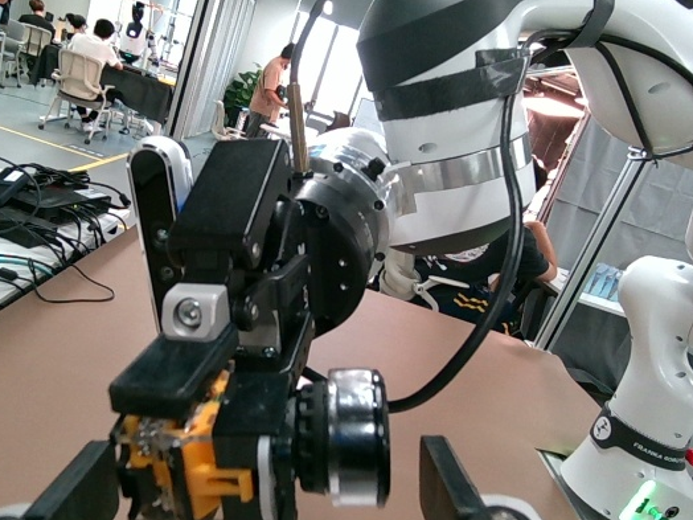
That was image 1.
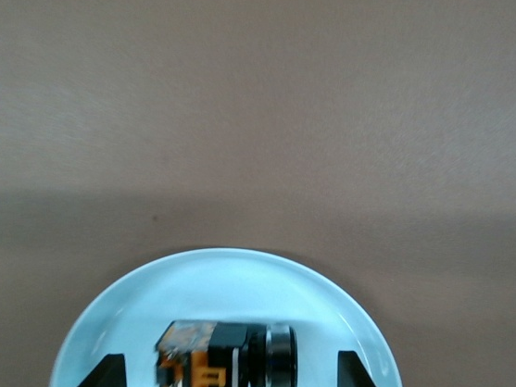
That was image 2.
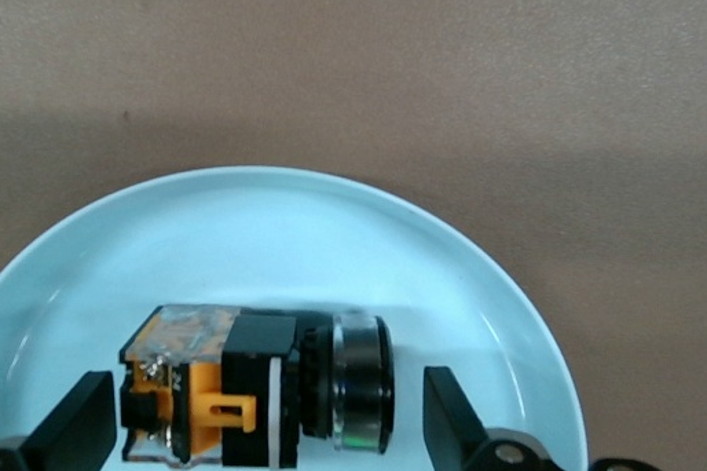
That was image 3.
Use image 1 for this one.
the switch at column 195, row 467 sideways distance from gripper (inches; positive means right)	-0.9
